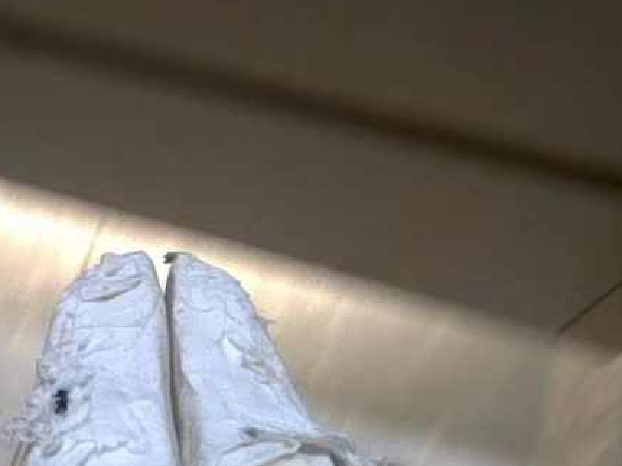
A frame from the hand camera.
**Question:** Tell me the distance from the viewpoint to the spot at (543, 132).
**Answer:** Somewhere near 67.4 centimetres.

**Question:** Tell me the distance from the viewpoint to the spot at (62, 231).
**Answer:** Somewhere near 115.6 centimetres.

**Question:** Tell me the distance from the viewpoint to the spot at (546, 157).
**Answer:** Somewhere near 70.0 centimetres.

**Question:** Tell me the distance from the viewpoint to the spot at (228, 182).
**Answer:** Somewhere near 80.8 centimetres.

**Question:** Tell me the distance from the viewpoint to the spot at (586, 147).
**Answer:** Somewhere near 67.8 centimetres.

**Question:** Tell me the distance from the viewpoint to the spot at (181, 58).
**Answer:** Somewhere near 67.1 centimetres.

